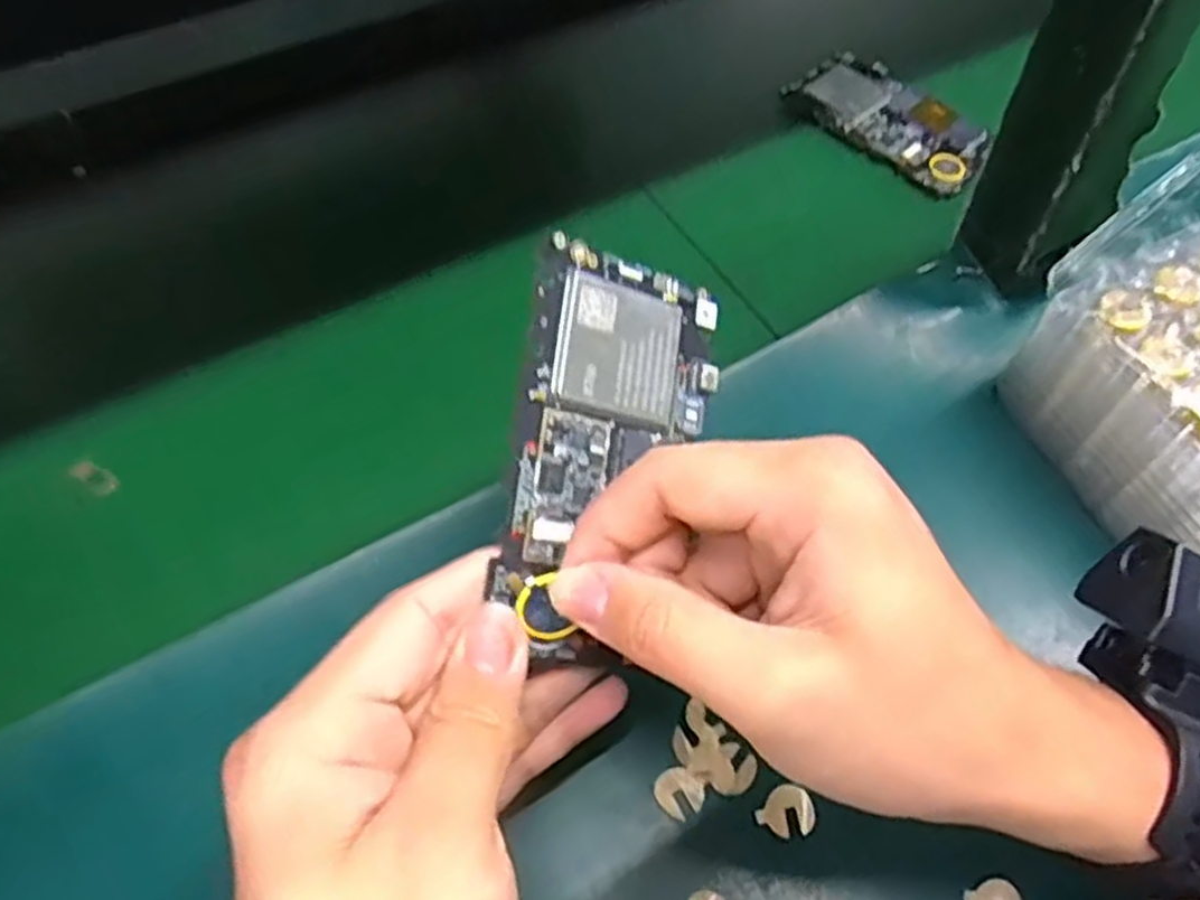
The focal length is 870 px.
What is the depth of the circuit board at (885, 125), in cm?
52.2
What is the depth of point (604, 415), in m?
0.26
